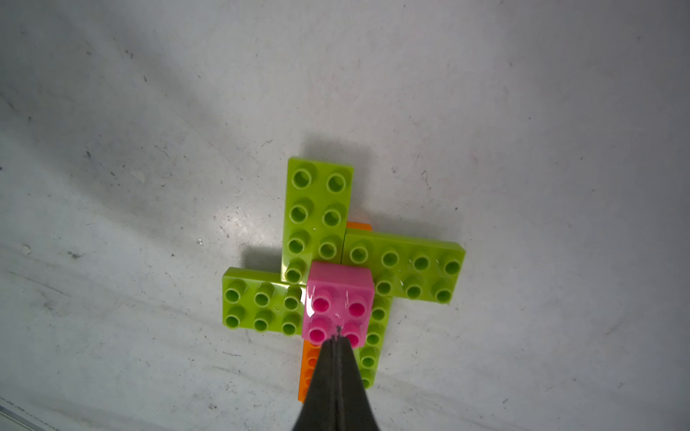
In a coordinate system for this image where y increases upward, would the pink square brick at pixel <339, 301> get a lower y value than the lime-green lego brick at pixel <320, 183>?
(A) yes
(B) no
A
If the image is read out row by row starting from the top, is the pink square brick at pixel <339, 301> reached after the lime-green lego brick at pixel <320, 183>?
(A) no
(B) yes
B
